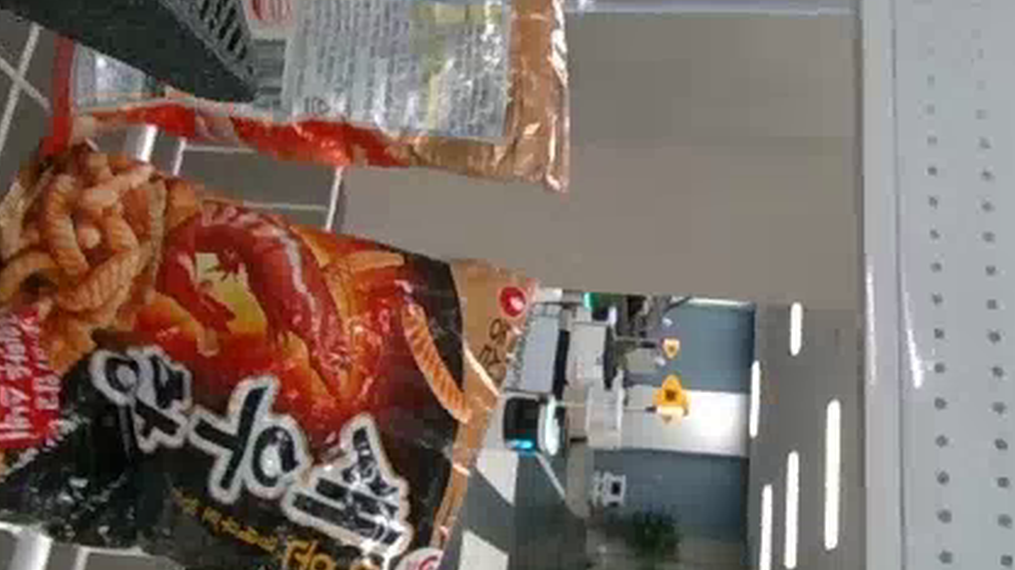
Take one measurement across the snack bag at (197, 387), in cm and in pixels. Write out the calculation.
True size: about 13.5 cm
Opposite edges: (146, 550), (254, 211)
Size in pixels = sqrt((254 - 146)^2 + (550 - 211)^2) = 356 px
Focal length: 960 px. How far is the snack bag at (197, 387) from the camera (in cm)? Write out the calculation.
Depth = focal length * true size / size in pixels = 960 * 13.5 / 356 = 36.4 cm
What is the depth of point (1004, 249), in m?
0.43
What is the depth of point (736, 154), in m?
1.59
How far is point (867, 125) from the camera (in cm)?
44.7
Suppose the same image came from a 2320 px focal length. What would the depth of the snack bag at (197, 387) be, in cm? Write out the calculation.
Depth = focal length * true size / size in pixels = 2320 * 13.5 / 356 = 88.0 cm
